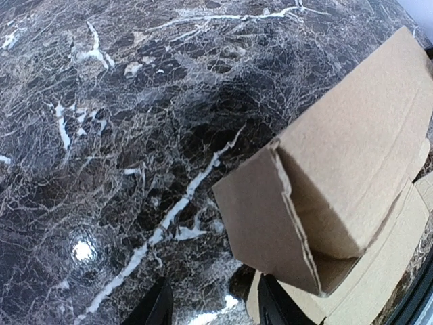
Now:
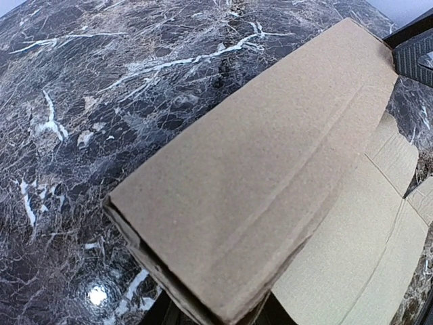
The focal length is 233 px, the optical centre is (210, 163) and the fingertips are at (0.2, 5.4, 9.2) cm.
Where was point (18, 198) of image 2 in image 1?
[52, 121]
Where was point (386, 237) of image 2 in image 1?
[397, 214]
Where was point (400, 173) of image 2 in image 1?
[414, 160]
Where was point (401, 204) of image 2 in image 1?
[410, 187]
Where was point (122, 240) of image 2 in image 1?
[165, 168]
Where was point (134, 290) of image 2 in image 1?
[172, 218]
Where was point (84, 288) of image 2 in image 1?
[117, 215]
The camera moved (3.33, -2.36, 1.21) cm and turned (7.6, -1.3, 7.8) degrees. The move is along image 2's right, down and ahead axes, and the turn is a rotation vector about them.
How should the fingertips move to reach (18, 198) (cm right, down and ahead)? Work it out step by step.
Same point in image 1: (52, 121)
Lens distortion: too large to triangulate
Depth by eye ≈ 13.9 cm
Right of the camera ≈ -15.3 cm
Down from the camera ≈ 2.8 cm
From the fingertips = (right, down, depth) - fingertips = (-15.3, 2.8, 13.9) - (0.2, 5.4, 9.2) = (-15.5, -2.6, 4.7) cm
Between the fingers? no
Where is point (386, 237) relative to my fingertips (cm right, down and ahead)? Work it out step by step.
Same point in image 1: (397, 214)
Lens distortion: too large to triangulate
Depth by eye ≈ 14.9 cm
Right of the camera ≈ 14.8 cm
Down from the camera ≈ 6.2 cm
From the fingertips = (right, down, depth) - fingertips = (14.8, 6.2, 14.9) - (0.2, 5.4, 9.2) = (14.6, 0.8, 5.7) cm
Between the fingers? no
